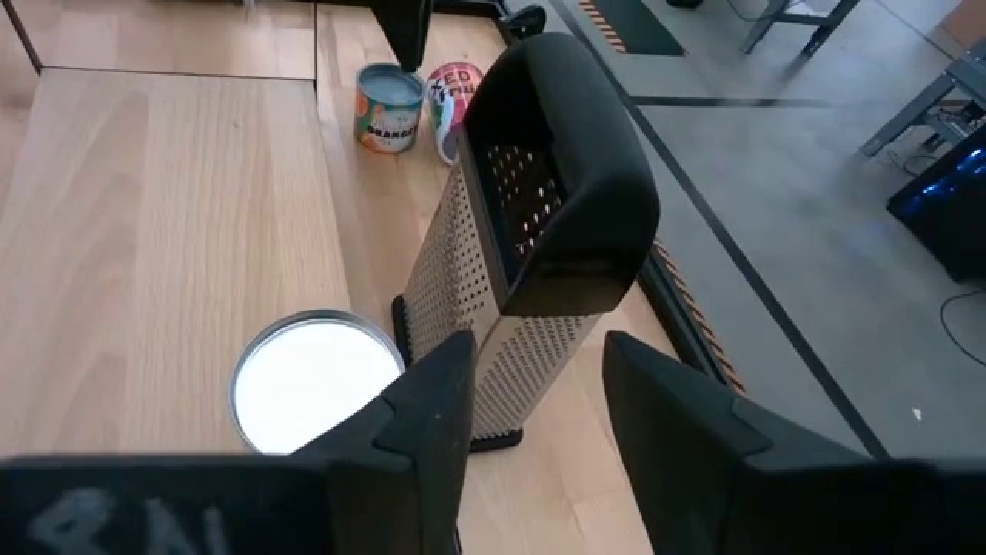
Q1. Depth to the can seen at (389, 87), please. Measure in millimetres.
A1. About 455 millimetres.

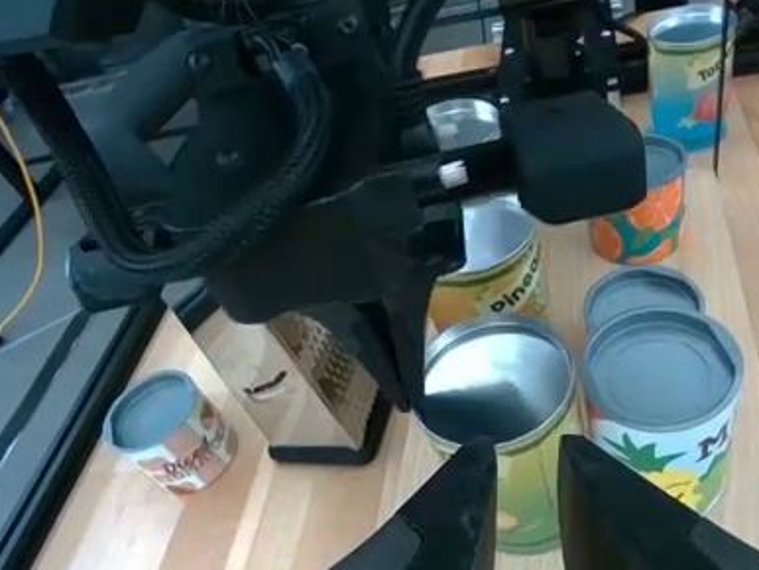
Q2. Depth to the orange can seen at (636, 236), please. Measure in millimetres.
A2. About 398 millimetres.

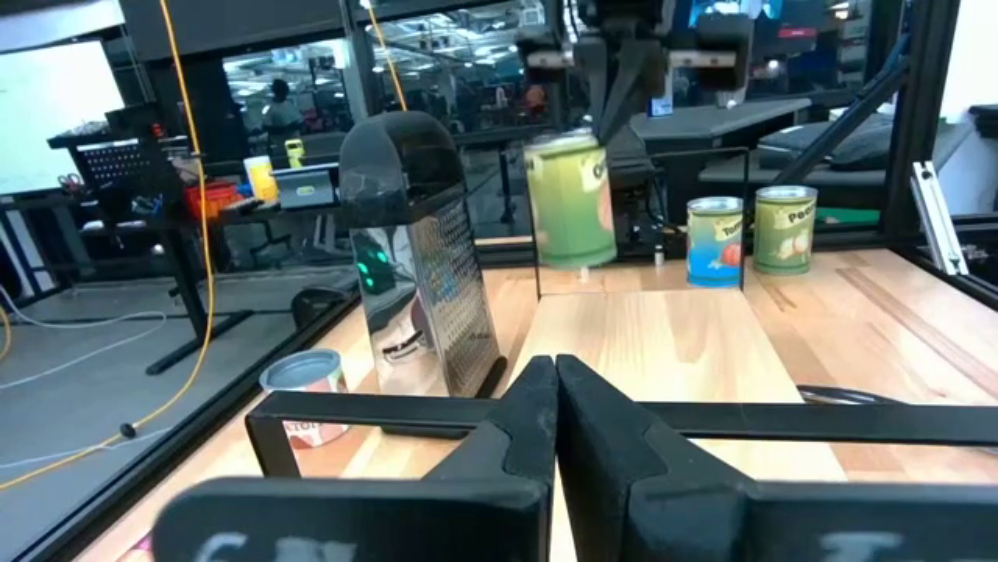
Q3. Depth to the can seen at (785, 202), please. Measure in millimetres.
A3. About 601 millimetres.

